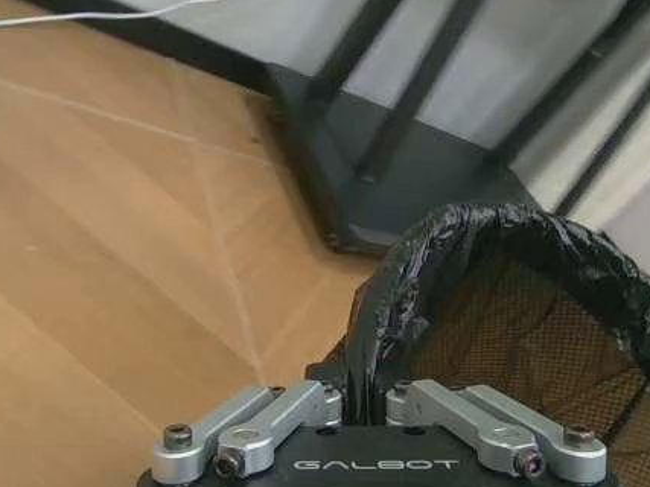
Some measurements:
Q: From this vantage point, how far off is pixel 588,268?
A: Estimated at 0.267 m.
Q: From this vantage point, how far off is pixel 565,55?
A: Estimated at 1.324 m.
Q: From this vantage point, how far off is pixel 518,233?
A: Estimated at 0.266 m.
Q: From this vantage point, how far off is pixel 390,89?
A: Estimated at 1.233 m.
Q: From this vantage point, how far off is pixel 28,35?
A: Estimated at 0.835 m.
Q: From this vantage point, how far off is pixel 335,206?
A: Estimated at 0.827 m.
